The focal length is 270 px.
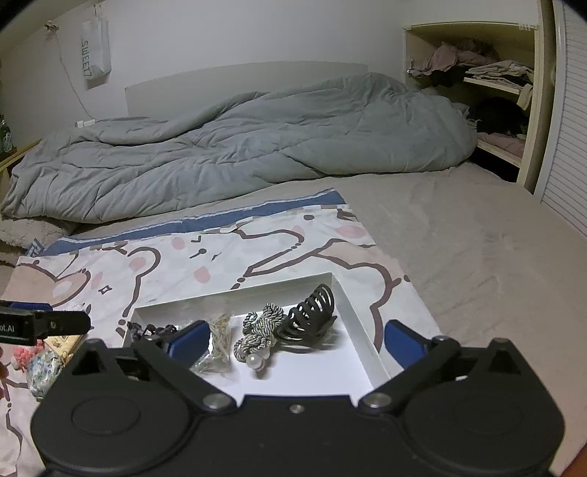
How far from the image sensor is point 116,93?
0.895m

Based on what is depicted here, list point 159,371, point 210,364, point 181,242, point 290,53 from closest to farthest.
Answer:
point 159,371 < point 210,364 < point 181,242 < point 290,53

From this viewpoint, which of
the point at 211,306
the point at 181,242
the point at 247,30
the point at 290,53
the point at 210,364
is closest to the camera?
the point at 210,364

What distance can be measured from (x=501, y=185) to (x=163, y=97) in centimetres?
141.8

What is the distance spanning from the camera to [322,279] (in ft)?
1.343

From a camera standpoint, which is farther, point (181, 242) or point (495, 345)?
point (181, 242)

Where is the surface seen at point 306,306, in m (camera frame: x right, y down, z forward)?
(0.010, 0.067, 0.347)

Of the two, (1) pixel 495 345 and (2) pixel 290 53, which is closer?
(1) pixel 495 345

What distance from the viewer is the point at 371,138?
0.850m

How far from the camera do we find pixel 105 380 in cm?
5.2

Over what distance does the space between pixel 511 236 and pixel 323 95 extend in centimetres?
85.1

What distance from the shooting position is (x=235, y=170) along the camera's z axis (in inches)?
30.14

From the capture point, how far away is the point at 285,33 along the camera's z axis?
37.22 inches

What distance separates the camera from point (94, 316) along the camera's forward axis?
398mm

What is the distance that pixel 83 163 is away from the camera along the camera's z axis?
0.702 meters

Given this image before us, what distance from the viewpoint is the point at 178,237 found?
1.895 feet

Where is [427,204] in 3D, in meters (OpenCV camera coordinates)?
(0.347, -0.135, 0.673)

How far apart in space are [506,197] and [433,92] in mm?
748

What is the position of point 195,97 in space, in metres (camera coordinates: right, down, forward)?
(-0.463, -0.703, 1.013)

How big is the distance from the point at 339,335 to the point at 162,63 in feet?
4.237

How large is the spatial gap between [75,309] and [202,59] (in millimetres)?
1117

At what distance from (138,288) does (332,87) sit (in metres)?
1.010

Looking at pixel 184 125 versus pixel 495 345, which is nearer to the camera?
pixel 495 345
